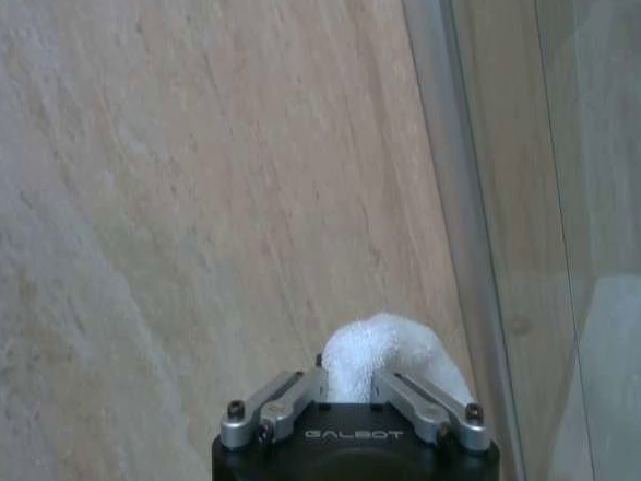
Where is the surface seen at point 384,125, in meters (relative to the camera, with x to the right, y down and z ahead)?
(0.065, -0.089, 0.366)

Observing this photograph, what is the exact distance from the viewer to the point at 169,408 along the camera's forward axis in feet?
0.74

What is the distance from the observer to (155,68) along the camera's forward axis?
0.22m

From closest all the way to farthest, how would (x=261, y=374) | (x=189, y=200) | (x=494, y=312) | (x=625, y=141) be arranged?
1. (x=189, y=200)
2. (x=261, y=374)
3. (x=494, y=312)
4. (x=625, y=141)

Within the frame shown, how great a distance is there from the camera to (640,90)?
82.6cm

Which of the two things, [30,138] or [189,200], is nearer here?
[30,138]

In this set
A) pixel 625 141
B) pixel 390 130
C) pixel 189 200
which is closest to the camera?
pixel 189 200

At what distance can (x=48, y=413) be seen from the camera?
184 millimetres

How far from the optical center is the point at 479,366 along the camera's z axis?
472mm

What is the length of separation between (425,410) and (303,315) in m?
0.18

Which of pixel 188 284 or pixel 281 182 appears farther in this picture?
pixel 281 182

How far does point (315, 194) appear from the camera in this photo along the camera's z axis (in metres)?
0.30

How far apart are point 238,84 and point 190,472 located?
20.2 cm

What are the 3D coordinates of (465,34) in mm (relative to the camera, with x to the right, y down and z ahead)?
(157, -167, 385)

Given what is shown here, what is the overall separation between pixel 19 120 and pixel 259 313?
161 millimetres

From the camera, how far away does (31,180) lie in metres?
0.18

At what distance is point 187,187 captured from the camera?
0.23m

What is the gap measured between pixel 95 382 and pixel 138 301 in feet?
0.13

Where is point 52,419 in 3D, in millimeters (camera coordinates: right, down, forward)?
(-140, 70, 185)

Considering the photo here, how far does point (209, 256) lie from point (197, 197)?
0.100 ft

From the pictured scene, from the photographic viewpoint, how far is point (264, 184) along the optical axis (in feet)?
0.89

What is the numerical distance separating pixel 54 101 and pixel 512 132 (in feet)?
1.43
